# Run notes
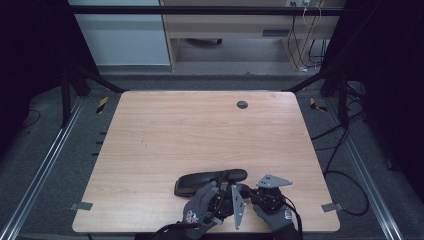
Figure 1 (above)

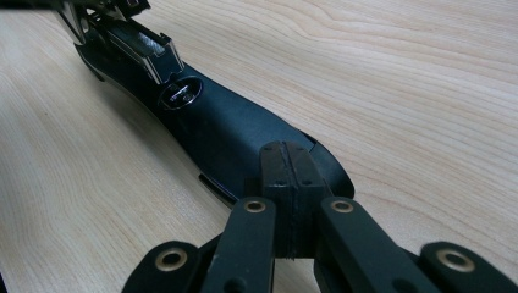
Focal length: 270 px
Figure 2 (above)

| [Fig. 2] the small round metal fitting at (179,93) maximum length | 2.7 cm |
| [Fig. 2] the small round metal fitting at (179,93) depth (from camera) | 15.6 cm |
